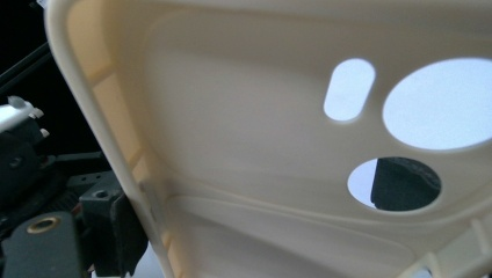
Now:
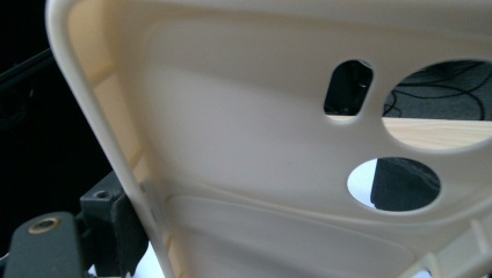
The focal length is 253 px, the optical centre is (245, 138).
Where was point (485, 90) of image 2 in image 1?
out of view
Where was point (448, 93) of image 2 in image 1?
out of view
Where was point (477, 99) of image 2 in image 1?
out of view
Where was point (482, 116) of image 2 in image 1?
out of view
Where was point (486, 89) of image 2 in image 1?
out of view
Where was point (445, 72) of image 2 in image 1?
out of view
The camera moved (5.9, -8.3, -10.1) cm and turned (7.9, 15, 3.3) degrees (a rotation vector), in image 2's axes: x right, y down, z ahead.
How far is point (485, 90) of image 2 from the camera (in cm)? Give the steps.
Match in image 1: out of view, so can't triangulate
Estimated depth ≈ 113.2 cm
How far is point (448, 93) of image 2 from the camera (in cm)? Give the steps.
Match in image 1: out of view, so can't triangulate
Estimated depth ≈ 122.1 cm
